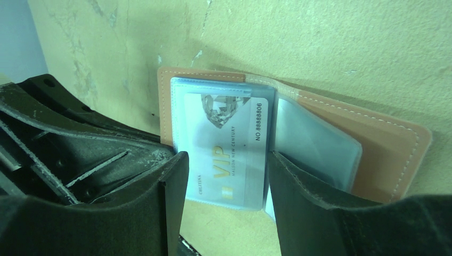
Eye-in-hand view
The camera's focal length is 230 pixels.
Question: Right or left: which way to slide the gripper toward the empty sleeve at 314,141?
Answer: right

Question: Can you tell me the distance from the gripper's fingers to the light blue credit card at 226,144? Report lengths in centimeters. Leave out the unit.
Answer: 0.7

